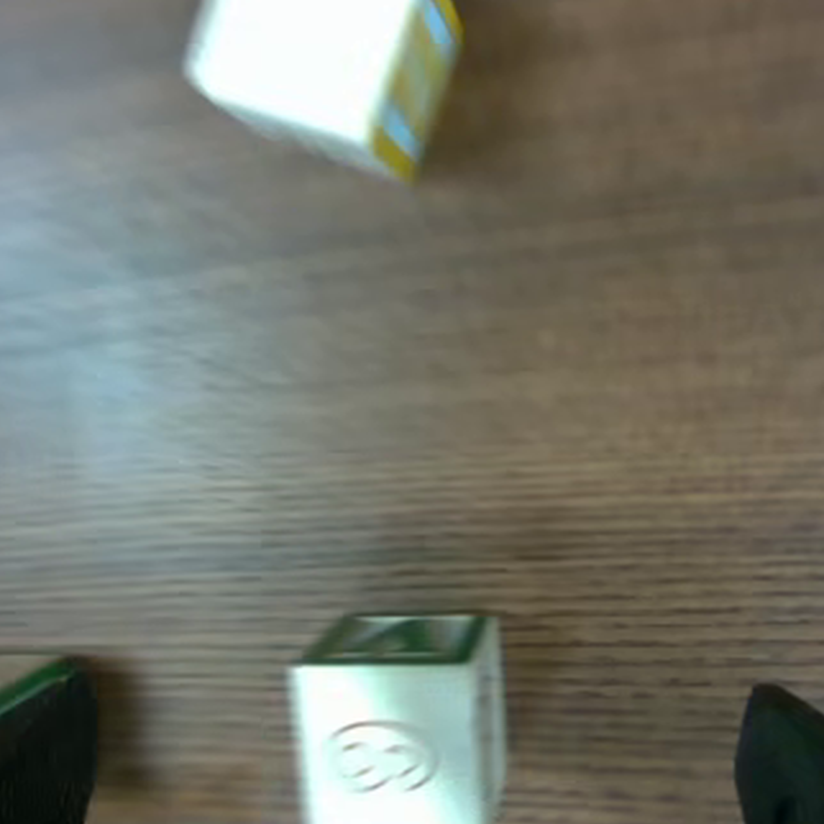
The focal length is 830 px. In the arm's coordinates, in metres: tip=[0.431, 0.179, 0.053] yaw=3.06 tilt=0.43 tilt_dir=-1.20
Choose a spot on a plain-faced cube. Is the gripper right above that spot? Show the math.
Plain-faced cube: at (400, 676)
Where the gripper would land: (470, 614)
Gap right in the picture ~ -0.009 m
Gap up in the picture ~ -0.006 m
Picture right, in the arm's axes = (cos(yaw), sin(yaw)) = (cos(3.06), sin(3.06)) = (-0.997, 0.082)
Picture up, in the arm's axes = (-sin(yaw), cos(yaw)) = (-0.082, -0.997)
Move = gap right * picture right + gap up * picture up = -0.009 * (-0.997, 0.082) + (-0.006) * (-0.082, -0.997) = (0.009, 0.005) m
New position = tip + move = (0.431, 0.179) + (0.009, 0.005) = (0.440, 0.184) m
Length of the move = sqrt(0.009**2 + 0.005**2) = 0.010 m
Lined up (within 0.02 m)? 0.010 < 0.02, so yes
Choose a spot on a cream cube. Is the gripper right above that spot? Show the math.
Cream cube: at (326, 37)
Where the gripper would land: (470, 614)
Gap right in the picture ~ -0.022 m
Gap up in the picture ~ 0.092 m
Picture right, in the arm's axes = (cos(yaw), sin(yaw)) = (cos(3.06), sin(3.06)) = (-0.997, 0.082)
Picture up, in the arm's axes = (-sin(yaw), cos(yaw)) = (-0.082, -0.997)
Move = gap right * picture right + gap up * picture up = -0.022 * (-0.997, 0.082) + 0.092 * (-0.082, -0.997) = (0.014, -0.094) m
New position = tip + move = (0.431, 0.179) + (0.014, -0.094) = (0.445, 0.085) m
Length of the move = sqrt(0.014**2 + (-0.094)**2) = 0.095 m
Lined up (within 0.02 m)? 0.095 >= 0.02, so no
